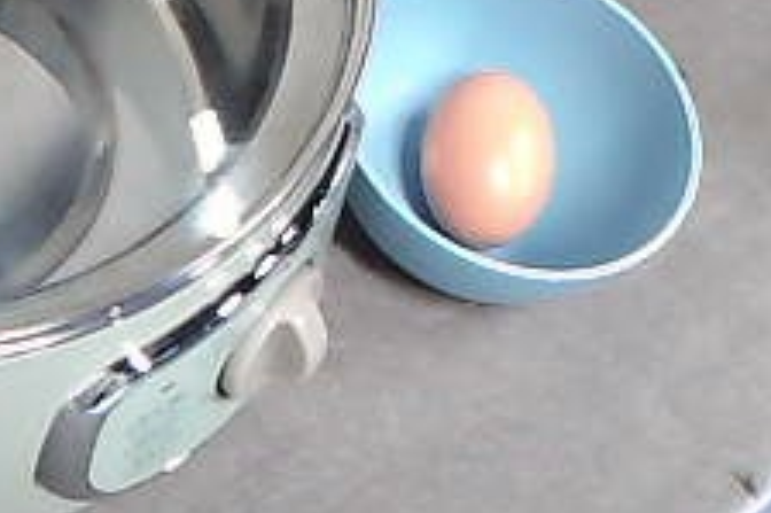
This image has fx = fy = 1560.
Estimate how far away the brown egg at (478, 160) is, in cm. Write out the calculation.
Physical size ≈ 4.3 cm
Edges: (421, 160), (555, 160)
Size in the image = 555 - 421 = 134 px
Distance = focal length · physical size / size in the image = 1560 · 4.3 / 134 = 50.1 cm
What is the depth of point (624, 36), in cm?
50.7
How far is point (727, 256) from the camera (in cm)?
54.1
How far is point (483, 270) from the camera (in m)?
0.455
